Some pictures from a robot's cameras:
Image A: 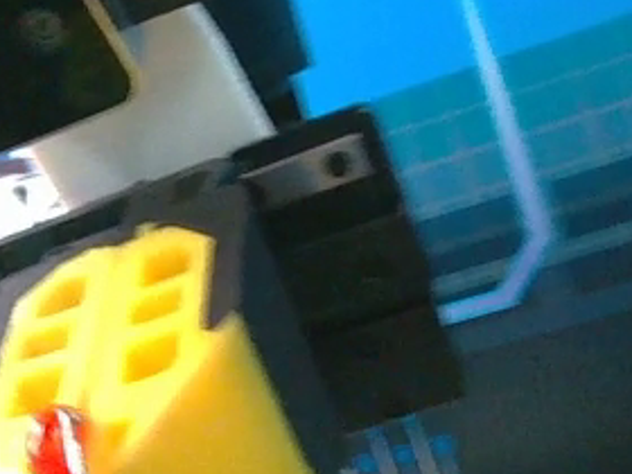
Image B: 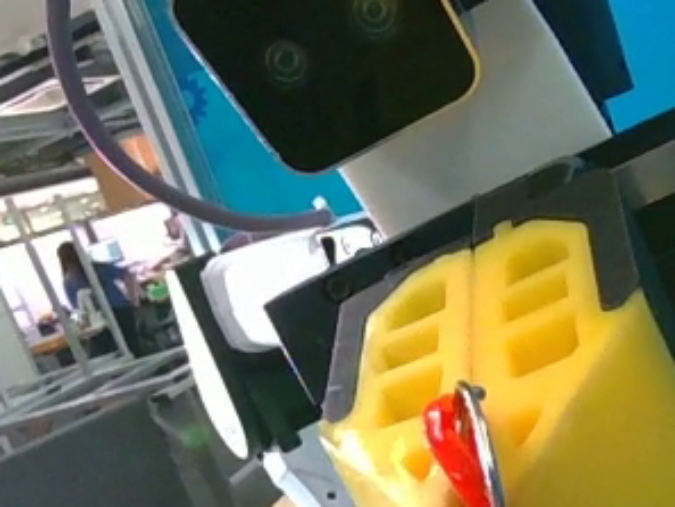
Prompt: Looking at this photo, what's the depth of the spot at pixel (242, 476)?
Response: 369.2 centimetres

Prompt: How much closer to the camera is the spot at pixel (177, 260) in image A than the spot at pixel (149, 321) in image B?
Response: 494.7 centimetres

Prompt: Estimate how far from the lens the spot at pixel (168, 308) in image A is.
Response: 15.1 centimetres

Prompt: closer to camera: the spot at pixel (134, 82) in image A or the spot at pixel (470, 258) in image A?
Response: the spot at pixel (134, 82) in image A

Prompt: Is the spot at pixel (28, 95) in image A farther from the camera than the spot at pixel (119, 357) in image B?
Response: no

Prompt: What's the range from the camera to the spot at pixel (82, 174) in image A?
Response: 20.1 centimetres

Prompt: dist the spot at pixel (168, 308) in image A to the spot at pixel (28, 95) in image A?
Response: 5.7 centimetres

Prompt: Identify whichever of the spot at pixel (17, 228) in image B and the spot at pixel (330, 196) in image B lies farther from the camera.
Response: the spot at pixel (17, 228) in image B

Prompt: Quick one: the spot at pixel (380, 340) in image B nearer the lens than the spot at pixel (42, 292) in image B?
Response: yes

